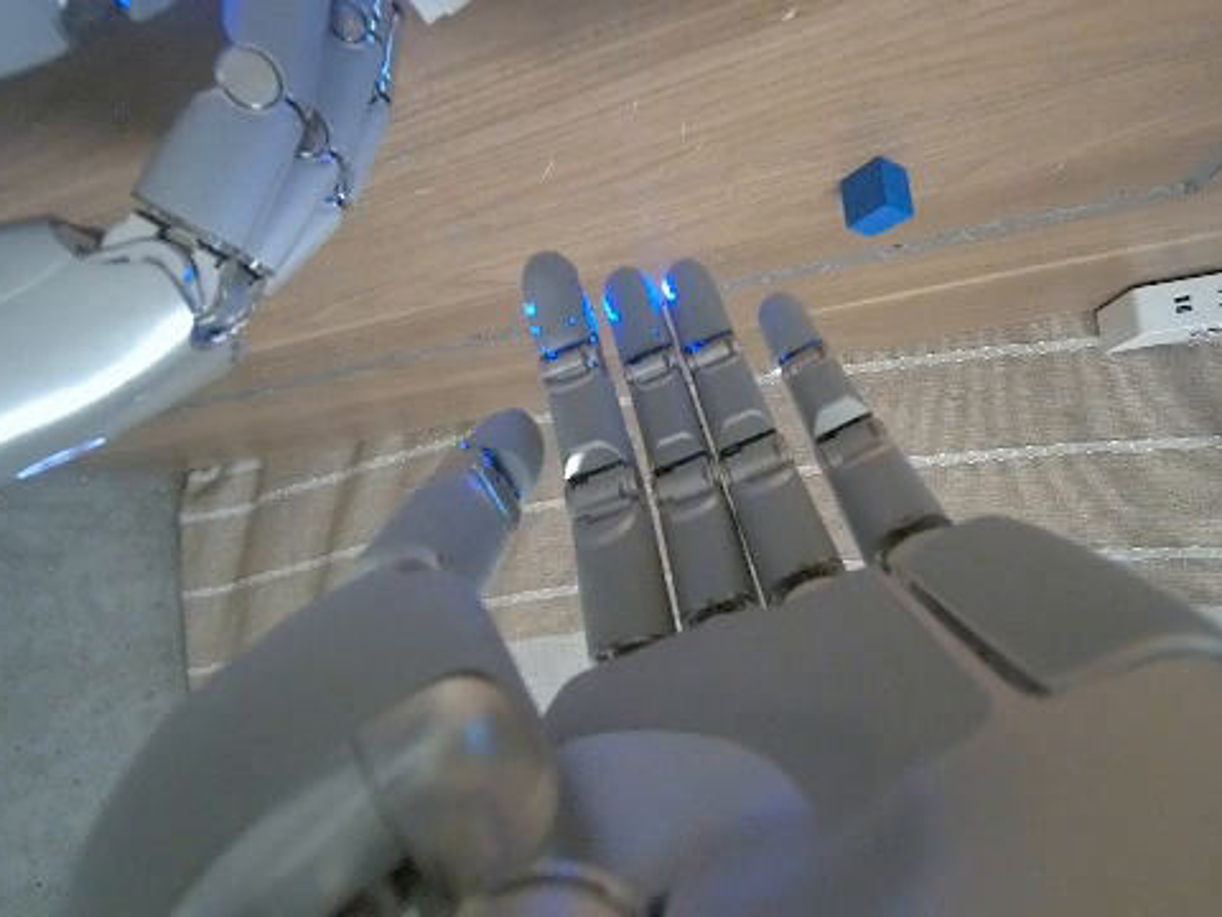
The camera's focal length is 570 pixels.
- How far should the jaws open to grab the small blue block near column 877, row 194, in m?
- 0.034 meters
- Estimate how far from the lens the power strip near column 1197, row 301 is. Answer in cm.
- 51.7 centimeters
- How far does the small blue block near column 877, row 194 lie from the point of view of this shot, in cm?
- 29.3 centimeters
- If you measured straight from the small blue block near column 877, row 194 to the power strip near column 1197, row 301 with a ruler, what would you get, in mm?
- 428 millimeters
